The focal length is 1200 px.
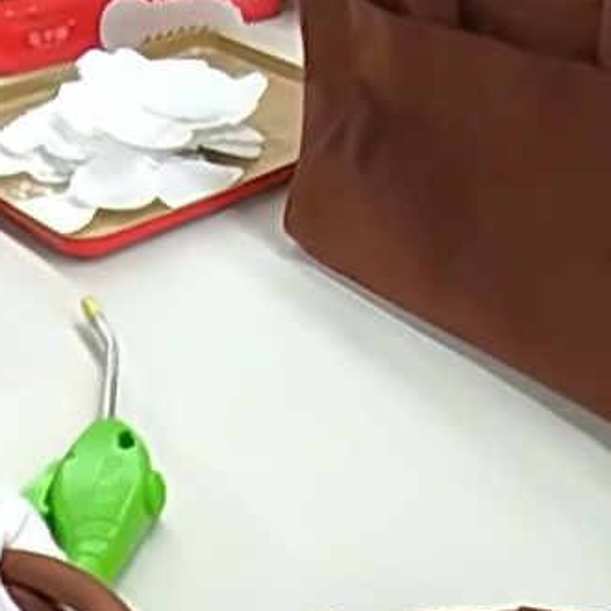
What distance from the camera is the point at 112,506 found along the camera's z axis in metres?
0.436

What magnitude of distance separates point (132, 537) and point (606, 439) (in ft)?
0.658

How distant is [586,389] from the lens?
0.517 meters

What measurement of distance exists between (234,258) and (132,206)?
0.067 metres

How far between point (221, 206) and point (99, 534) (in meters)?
0.269

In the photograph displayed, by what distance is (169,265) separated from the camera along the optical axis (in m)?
0.613

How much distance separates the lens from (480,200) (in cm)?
54.2

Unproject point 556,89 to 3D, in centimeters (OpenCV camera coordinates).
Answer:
(10.1, -8.7, 48.9)

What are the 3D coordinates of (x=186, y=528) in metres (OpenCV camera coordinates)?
(-0.046, 0.086, 0.463)

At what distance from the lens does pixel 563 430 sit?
503mm

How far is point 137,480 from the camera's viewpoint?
17.40 inches

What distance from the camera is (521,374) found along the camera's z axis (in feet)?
1.764

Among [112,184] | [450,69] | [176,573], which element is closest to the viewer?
[176,573]

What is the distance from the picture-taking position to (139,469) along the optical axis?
0.446 meters

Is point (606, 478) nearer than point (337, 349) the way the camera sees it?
Yes

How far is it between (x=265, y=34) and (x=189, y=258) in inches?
11.17

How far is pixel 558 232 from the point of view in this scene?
0.513 meters

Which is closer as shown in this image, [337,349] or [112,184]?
[337,349]

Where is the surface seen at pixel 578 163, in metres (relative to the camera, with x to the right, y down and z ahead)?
(0.112, -0.058, 0.495)

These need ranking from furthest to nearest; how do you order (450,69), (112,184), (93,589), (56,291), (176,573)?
(112,184) → (56,291) → (450,69) → (176,573) → (93,589)

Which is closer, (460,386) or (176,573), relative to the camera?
(176,573)

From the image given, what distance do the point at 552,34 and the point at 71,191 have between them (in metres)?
0.293

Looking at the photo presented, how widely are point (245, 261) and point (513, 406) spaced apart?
170 mm
